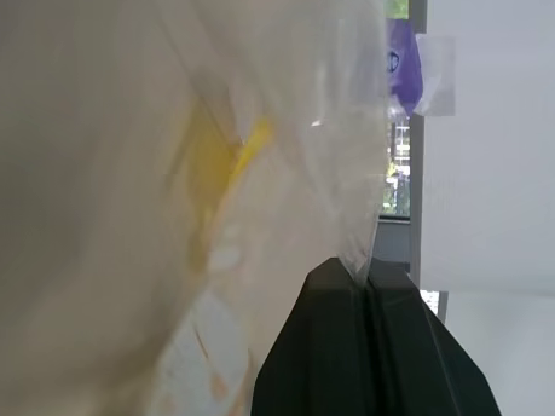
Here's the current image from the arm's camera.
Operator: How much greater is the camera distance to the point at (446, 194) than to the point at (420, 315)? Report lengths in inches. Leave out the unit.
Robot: 29.8
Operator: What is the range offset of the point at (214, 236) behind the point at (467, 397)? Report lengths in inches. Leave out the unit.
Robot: 5.3
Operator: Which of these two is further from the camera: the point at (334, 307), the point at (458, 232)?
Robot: point at (458, 232)
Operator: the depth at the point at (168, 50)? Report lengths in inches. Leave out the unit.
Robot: 6.4
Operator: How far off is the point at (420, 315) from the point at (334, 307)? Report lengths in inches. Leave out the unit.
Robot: 0.5
